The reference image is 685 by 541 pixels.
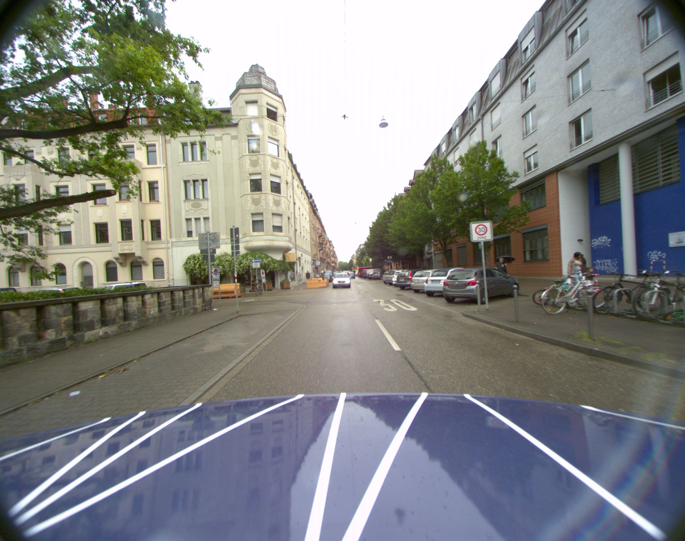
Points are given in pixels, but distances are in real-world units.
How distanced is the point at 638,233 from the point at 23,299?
27.9m

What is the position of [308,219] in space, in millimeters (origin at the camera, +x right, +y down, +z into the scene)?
(-6383, -9699, 43645)

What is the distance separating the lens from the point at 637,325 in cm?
535

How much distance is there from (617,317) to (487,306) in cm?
336

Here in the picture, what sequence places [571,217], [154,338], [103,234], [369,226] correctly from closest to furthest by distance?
[154,338] → [571,217] → [103,234] → [369,226]

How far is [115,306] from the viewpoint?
6.29 metres

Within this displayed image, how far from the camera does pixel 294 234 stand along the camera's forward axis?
99.0 feet

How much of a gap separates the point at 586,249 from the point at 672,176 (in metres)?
4.82

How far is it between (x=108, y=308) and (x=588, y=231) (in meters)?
23.9

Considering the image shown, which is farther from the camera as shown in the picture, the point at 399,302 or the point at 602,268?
the point at 602,268

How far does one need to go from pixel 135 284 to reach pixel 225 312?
14.8m

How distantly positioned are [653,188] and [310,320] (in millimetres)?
17164

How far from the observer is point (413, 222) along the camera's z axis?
24.6m

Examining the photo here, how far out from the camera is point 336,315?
9361 mm

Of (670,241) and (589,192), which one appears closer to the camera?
(670,241)

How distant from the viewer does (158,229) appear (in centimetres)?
2723

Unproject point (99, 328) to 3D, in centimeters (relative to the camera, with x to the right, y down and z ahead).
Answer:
(-602, 136, 592)

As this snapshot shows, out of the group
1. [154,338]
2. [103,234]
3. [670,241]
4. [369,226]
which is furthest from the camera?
[369,226]

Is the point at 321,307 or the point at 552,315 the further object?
the point at 321,307

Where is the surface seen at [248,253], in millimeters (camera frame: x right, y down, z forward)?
(-8947, -1877, 22492)

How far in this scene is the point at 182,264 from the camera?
22.7 metres

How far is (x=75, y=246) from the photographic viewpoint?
22623 millimetres

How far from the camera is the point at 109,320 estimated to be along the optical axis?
20.0ft
